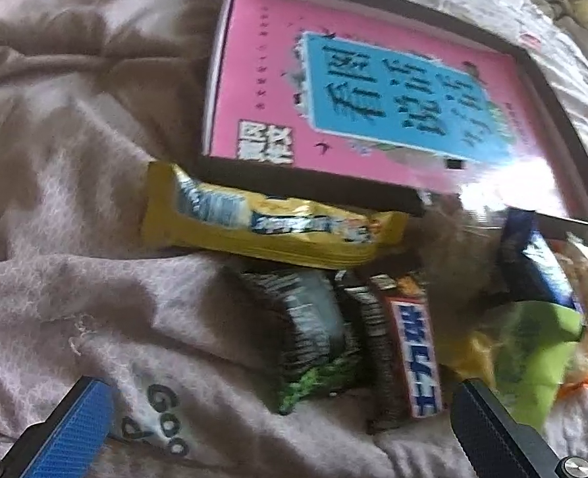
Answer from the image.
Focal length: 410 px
Tell me how far into the scene pixel 337,477 sits, measured from the camera. (Unit: meters)
Answer: 0.146 m from the camera.
What is the Euclidean distance between pixel 270,123 and pixel 337,477? (Unit: meters)
Answer: Best guess: 0.191 m.
Is pixel 295,136 nearer the camera than pixel 60,299 is? Yes or no?
Answer: No.
how far away is pixel 105,344 from pixel 257,388
(Unit: meters)
Answer: Close to 0.061 m.
Estimate how far from the lens pixel 479,334 is. (Unit: meters)
Answer: Maybe 0.174 m.
the depth at pixel 257,388? (Unit: meters)
Answer: 0.151 m from the camera.
depth from camera for pixel 270,123
(Unit: meters)
Answer: That's 0.234 m.
